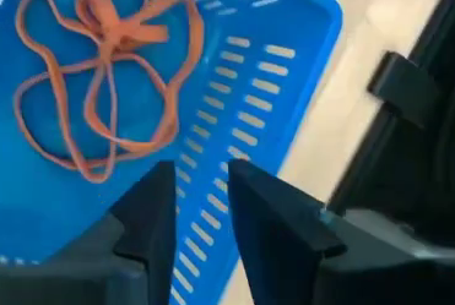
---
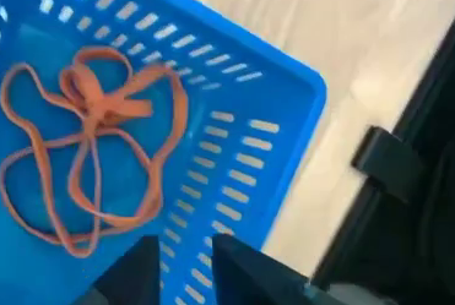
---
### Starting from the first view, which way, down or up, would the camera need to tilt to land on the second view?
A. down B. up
B

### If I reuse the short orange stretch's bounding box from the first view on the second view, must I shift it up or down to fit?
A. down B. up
A

